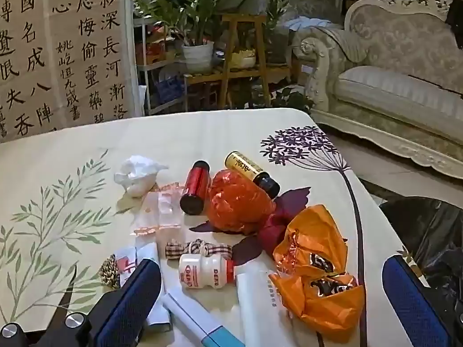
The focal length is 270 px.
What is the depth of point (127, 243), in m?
0.218
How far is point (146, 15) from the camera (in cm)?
84.4
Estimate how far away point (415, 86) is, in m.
1.348
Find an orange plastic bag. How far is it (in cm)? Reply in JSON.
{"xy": [238, 205], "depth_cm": 21.8}
